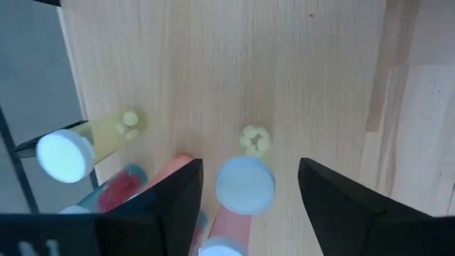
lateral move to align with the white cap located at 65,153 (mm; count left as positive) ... +89
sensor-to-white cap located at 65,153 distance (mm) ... 110
